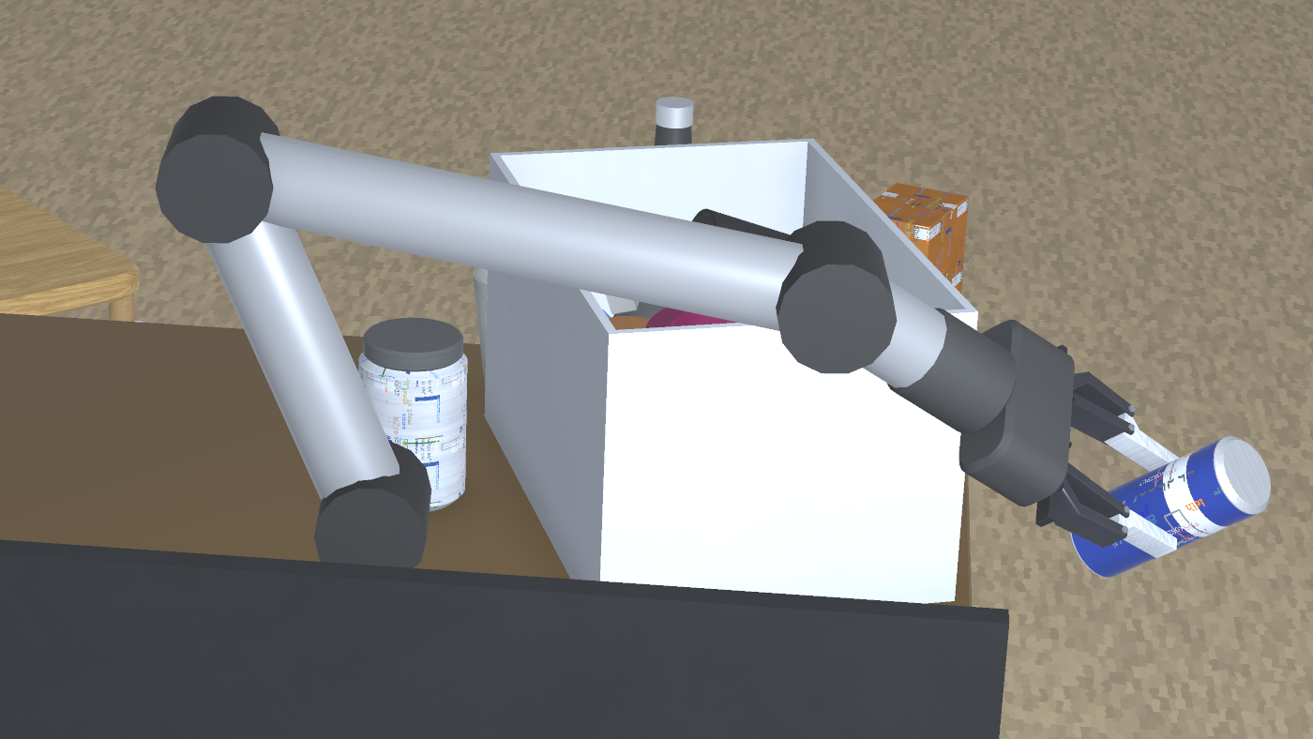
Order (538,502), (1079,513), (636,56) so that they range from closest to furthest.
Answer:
(1079,513) → (538,502) → (636,56)

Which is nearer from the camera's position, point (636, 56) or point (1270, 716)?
point (1270, 716)

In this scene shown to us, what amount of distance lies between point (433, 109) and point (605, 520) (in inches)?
140.79

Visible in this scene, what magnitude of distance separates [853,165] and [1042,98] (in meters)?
0.559

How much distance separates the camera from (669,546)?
2.224 m

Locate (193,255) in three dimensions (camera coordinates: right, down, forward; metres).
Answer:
(-0.712, -0.175, 4.992)

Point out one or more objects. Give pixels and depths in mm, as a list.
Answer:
- jar (421, 396): 2360 mm

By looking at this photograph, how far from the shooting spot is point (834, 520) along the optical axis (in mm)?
2250

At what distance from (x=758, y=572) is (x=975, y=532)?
1948 mm

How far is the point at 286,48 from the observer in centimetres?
602.5

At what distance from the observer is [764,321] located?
6.434 ft

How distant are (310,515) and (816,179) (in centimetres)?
47.9

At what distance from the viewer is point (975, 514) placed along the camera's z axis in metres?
4.218

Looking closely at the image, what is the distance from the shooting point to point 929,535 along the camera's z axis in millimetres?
2274

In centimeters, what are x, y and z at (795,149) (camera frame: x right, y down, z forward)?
(10.9, -17.3, 254.8)

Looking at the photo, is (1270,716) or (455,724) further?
(1270,716)

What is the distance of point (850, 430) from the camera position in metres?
2.226

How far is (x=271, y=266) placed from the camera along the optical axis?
201.0cm
